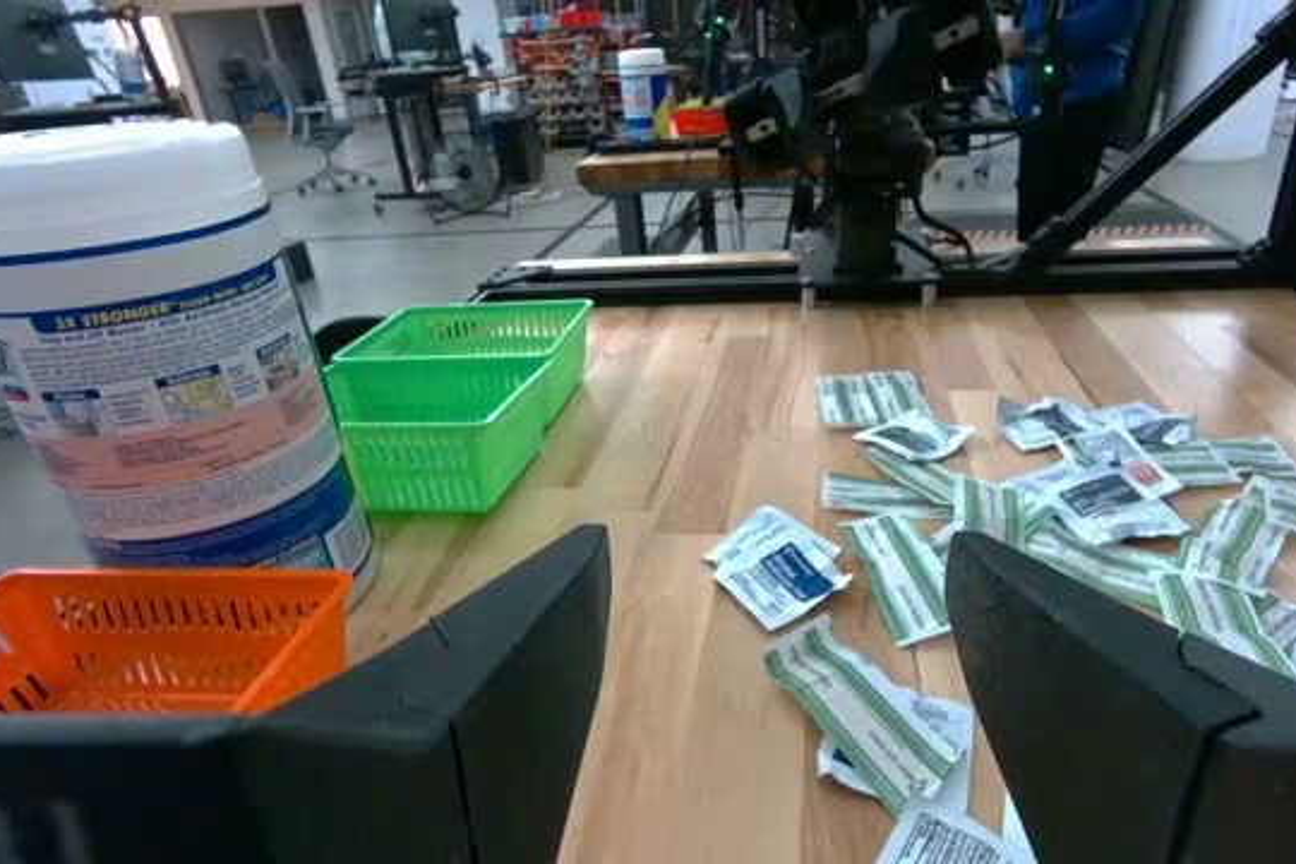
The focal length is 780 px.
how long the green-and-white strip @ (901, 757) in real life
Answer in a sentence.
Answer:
Physically, the green-and-white strip @ (901, 757) is about 8.7 centimetres in length.
